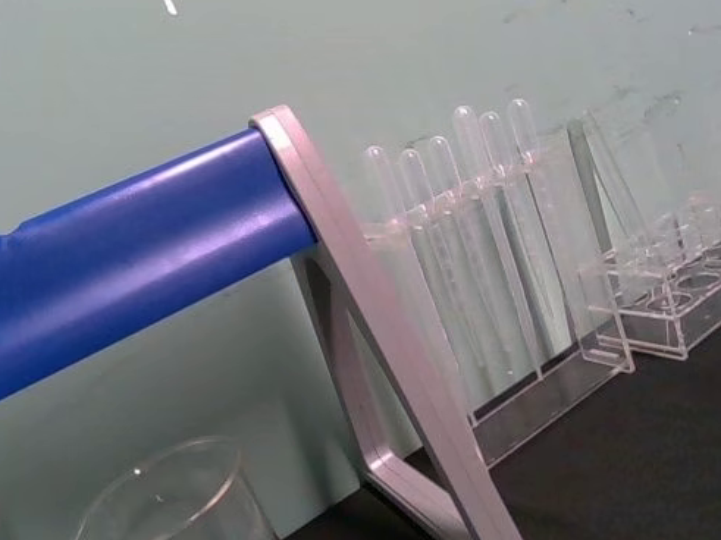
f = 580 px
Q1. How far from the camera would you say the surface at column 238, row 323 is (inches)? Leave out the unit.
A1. 17.1

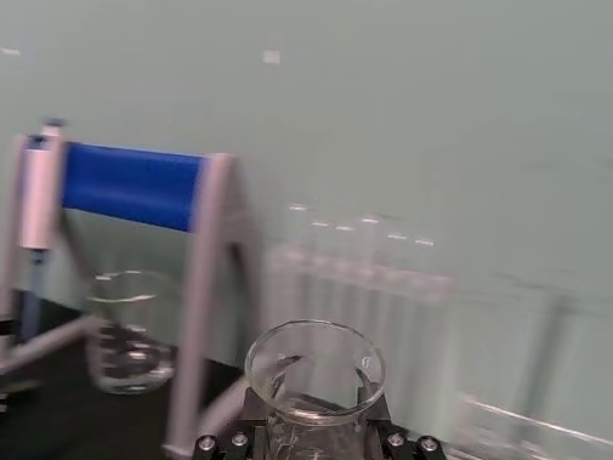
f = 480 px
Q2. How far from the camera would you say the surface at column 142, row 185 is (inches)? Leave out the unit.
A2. 17.8

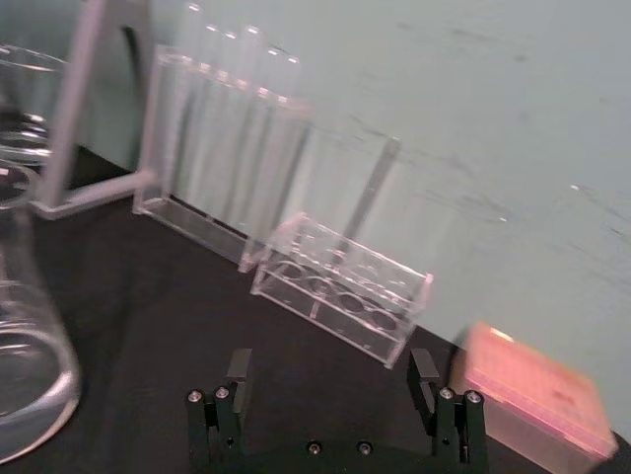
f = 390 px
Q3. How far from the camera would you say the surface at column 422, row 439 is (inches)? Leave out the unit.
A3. 12.2

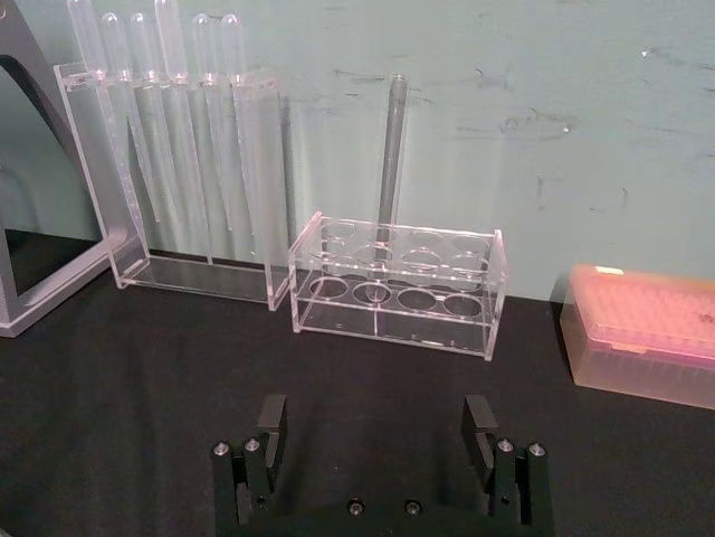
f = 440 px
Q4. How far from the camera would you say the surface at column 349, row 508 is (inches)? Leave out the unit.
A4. 4.0

